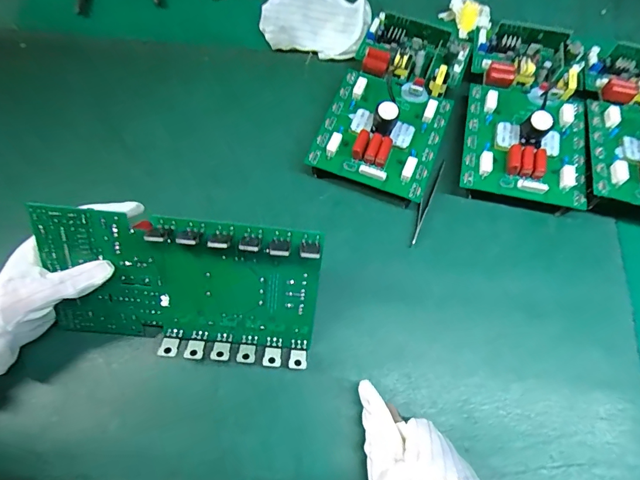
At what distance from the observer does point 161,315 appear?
35.7 centimetres

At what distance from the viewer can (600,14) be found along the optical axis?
0.537 m

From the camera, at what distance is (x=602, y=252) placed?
41.1 centimetres

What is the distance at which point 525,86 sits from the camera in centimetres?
45.0

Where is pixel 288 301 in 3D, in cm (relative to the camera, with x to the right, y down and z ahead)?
(-2.8, 5.3, 34.8)

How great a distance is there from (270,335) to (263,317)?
0.021m

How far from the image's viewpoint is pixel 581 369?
372 mm

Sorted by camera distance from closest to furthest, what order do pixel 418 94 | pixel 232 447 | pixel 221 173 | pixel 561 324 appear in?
pixel 232 447 < pixel 561 324 < pixel 418 94 < pixel 221 173

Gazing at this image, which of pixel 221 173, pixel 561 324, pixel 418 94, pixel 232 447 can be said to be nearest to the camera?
pixel 232 447

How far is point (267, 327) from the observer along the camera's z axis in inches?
14.26

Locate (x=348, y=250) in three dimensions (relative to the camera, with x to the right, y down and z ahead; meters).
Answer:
(0.030, 0.011, 0.412)

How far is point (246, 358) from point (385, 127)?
26.2 centimetres

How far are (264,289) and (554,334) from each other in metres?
0.279

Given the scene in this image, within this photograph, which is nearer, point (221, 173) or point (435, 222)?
point (435, 222)

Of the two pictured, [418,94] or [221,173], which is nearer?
[418,94]

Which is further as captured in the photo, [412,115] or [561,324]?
[412,115]

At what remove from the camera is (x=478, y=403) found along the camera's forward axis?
36.1 centimetres

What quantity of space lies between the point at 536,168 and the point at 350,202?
0.187 m

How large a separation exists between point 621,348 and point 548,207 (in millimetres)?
150

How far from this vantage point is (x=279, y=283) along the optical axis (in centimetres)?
33.9

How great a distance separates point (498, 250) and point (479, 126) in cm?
13.6

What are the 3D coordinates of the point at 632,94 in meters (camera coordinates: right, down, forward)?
(0.342, -0.159, 0.437)

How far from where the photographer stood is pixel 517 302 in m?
0.389
